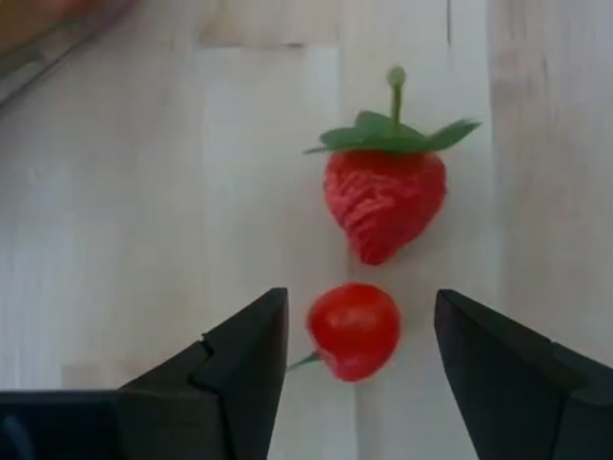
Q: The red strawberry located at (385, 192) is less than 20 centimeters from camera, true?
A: Yes
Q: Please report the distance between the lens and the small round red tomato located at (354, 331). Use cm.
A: 10.8 centimeters
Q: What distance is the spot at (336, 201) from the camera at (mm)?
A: 105 millimeters
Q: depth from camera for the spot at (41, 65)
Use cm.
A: 12.4 centimeters
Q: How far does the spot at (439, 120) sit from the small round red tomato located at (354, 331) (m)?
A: 0.068 meters
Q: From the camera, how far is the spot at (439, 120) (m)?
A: 0.123 meters
